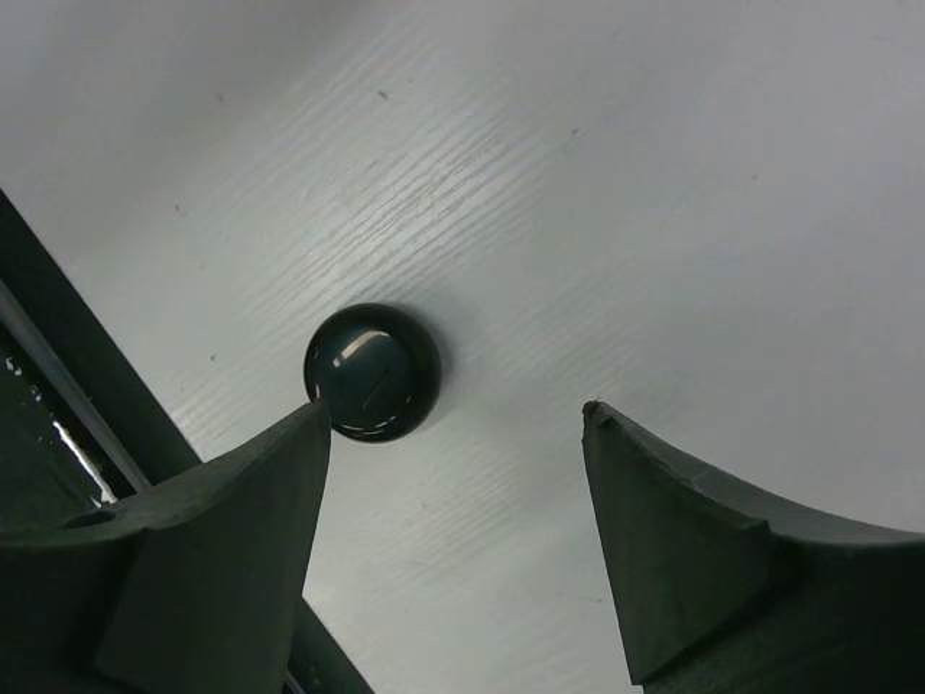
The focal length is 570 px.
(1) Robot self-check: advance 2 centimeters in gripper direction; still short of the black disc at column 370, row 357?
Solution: Yes
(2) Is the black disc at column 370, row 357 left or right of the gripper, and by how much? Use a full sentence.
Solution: The TCP must translate sideways to align with the black disc at column 370, row 357, by 2.8 centimeters left.
